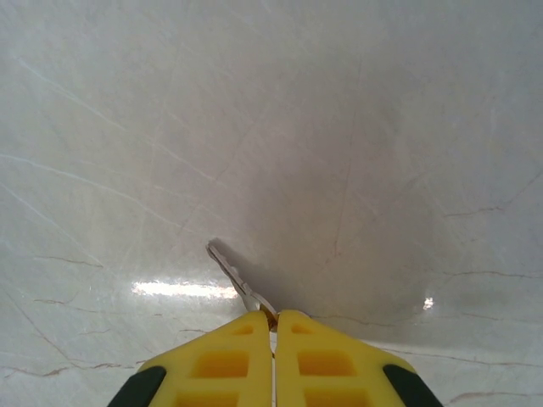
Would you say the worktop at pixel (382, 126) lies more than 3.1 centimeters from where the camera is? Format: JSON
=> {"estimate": true}
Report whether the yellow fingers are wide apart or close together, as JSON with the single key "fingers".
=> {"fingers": "close together"}
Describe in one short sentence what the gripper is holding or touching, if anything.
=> The gripper's fingertips are at a small, slender silver metal object, which they seem to be holding.
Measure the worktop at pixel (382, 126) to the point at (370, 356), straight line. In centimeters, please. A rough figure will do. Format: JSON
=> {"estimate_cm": 5}
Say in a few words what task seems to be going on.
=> picking up or placing a small metal object
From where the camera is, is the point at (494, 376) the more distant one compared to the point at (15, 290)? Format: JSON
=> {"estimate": false}
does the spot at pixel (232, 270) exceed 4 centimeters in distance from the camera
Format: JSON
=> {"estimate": true}
